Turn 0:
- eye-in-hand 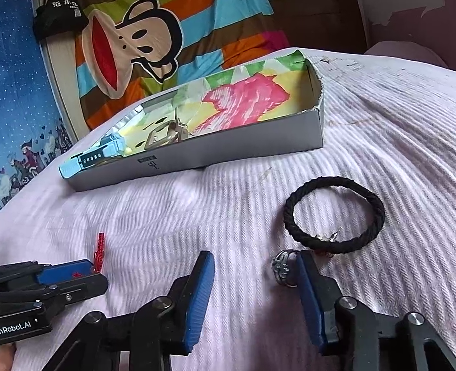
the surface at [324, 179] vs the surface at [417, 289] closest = surface at [417, 289]
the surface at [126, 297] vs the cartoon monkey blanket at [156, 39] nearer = surface at [126, 297]
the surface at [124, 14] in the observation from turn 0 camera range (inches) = 47
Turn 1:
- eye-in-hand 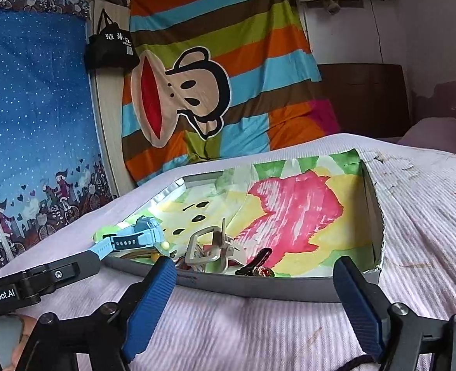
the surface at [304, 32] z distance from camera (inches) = 53
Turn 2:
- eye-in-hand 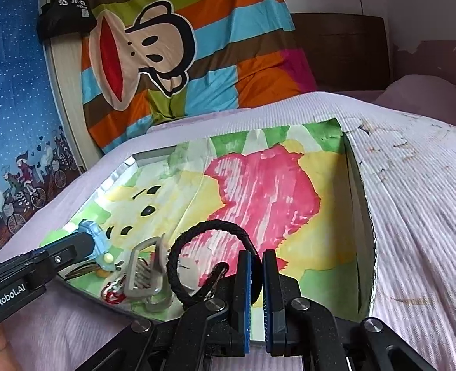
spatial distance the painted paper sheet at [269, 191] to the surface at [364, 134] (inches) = 6
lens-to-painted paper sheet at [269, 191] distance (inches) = 10
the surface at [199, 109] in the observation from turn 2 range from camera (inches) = 45
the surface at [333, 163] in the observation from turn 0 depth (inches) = 6
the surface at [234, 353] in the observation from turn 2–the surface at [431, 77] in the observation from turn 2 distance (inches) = 46
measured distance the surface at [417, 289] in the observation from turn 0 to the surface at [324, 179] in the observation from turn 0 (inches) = 3
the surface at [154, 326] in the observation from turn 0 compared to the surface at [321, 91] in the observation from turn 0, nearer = surface at [154, 326] in the observation from turn 0
